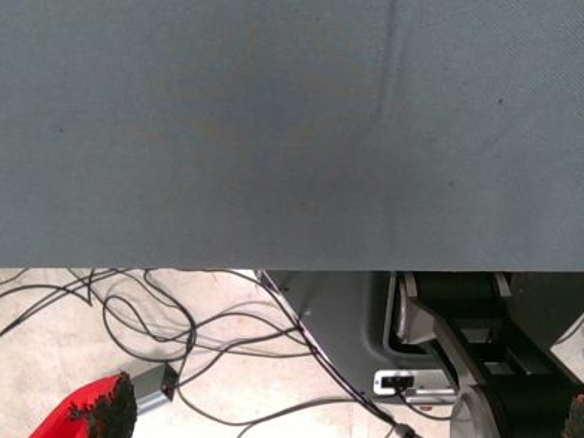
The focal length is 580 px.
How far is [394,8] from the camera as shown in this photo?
0.21 m

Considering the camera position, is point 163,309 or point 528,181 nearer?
point 528,181

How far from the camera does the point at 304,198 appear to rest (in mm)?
244

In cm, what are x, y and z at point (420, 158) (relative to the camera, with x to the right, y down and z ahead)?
(5.2, -2.4, 23.7)

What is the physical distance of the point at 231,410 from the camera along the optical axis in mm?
1478

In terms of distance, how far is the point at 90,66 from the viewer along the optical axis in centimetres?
21.8

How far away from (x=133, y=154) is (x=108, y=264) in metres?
0.05

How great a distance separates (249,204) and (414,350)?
0.81 meters

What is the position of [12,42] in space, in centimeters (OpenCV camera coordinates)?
(-10.0, -6.3, 21.3)

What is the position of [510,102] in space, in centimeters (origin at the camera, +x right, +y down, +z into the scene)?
(8.4, -4.5, 22.6)

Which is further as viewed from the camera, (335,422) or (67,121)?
(335,422)

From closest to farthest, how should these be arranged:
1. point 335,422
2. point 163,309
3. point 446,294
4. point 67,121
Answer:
point 67,121 < point 446,294 < point 163,309 < point 335,422

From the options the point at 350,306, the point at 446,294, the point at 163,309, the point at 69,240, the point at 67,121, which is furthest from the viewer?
the point at 163,309

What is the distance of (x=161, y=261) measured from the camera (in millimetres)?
256

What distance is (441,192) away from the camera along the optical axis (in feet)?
0.80

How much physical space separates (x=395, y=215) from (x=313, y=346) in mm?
768

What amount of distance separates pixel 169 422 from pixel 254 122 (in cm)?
142.5

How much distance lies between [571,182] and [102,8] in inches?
7.70

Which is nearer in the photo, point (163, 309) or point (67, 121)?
point (67, 121)

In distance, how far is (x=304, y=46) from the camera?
0.709 feet

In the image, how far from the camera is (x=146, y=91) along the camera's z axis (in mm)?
222

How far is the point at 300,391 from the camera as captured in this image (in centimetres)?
145.1
